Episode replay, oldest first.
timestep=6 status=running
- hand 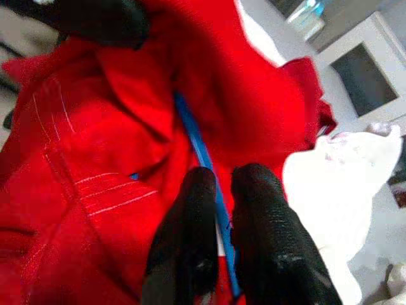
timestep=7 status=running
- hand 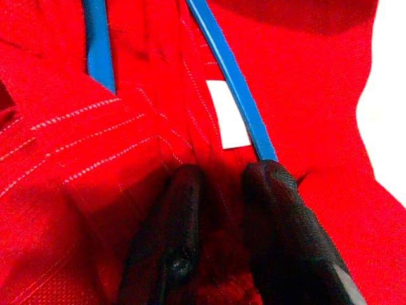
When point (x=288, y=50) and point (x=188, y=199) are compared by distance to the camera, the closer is point (x=188, y=199).
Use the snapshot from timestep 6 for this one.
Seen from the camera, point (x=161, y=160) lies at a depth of 5.3 in.
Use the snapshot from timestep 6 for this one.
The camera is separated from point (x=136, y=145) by 5.1 in.
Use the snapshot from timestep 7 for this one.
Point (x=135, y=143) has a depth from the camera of 3.4 in.
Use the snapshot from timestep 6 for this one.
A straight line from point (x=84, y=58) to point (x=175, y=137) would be 2.4 in long.
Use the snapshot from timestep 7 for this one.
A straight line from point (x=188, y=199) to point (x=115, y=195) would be 0.9 in long.
